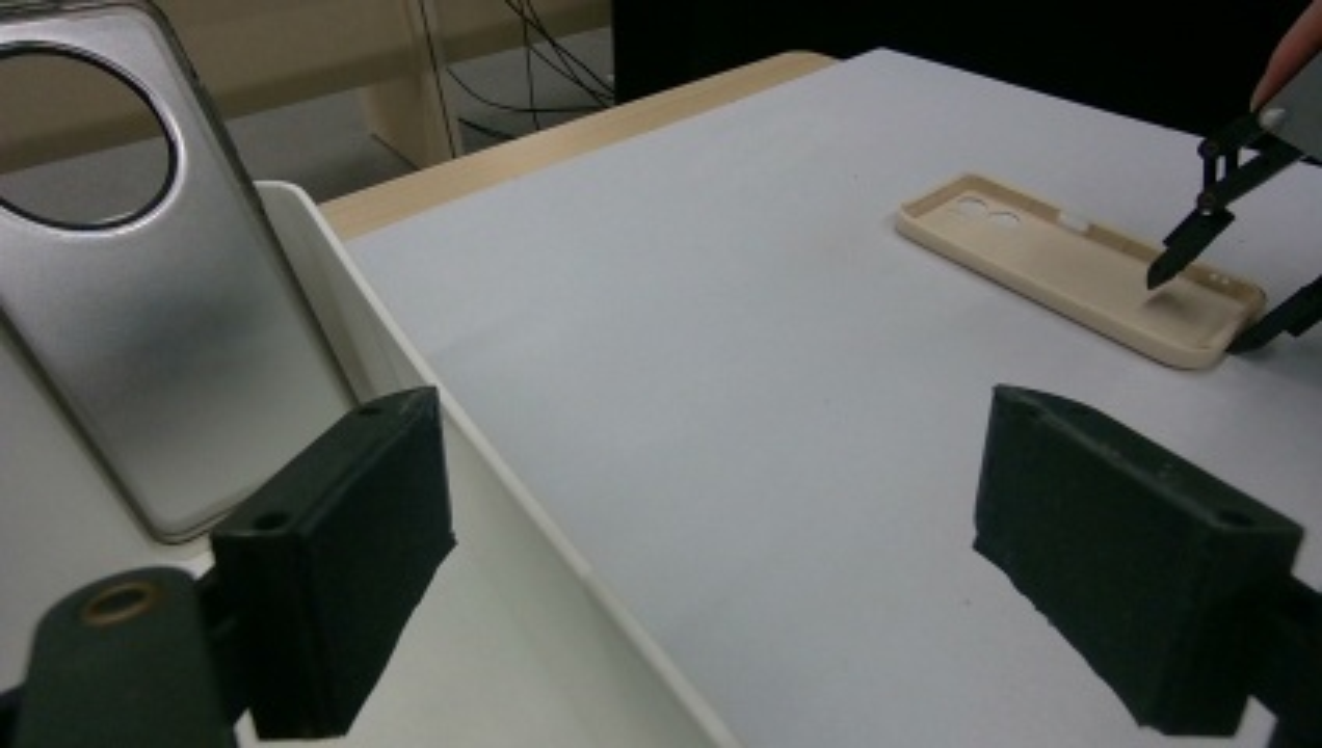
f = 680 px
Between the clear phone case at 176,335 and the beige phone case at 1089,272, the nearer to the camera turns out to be the clear phone case.
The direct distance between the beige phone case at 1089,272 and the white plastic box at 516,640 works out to 34 centimeters.
